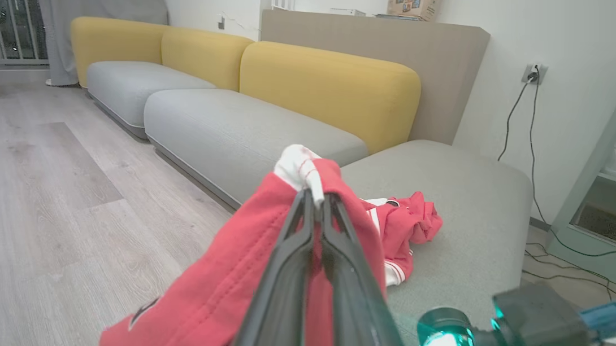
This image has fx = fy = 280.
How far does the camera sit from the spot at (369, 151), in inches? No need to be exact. 52
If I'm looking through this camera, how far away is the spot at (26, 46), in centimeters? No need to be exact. 270
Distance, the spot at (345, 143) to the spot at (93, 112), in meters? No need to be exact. 2.07
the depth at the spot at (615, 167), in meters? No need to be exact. 0.94
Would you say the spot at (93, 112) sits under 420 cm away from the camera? yes
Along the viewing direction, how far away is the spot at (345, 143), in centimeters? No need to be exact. 115
